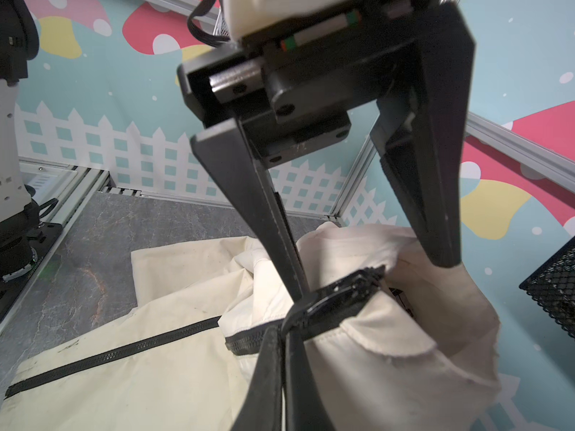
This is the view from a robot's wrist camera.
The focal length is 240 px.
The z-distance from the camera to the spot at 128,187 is 69 centimeters.
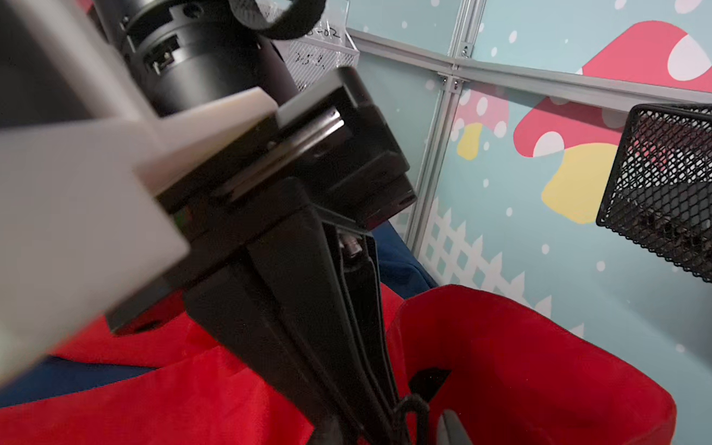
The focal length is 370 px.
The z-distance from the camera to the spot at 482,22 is 69 centimeters.
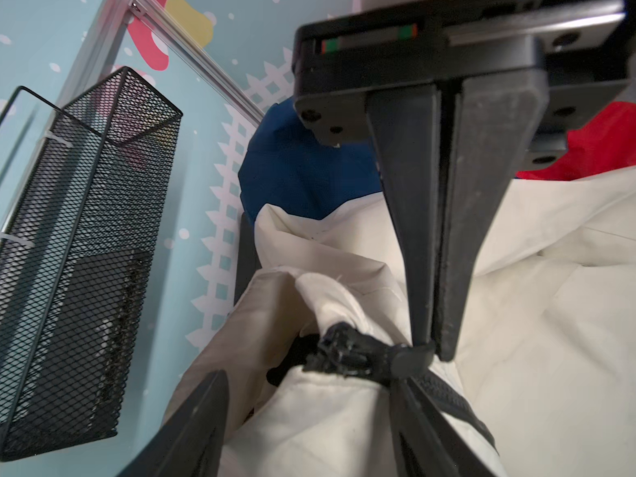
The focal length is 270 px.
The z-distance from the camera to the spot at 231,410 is 9 centimeters.
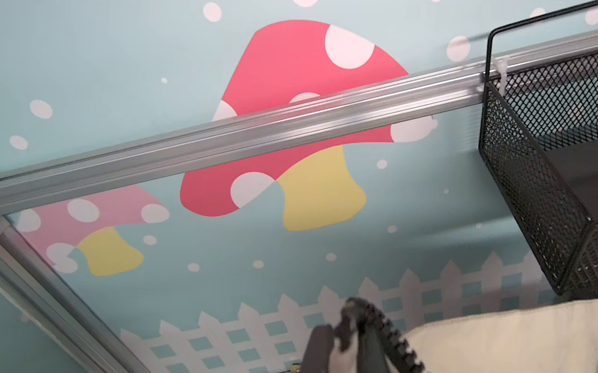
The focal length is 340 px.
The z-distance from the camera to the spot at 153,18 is 30 centimeters.
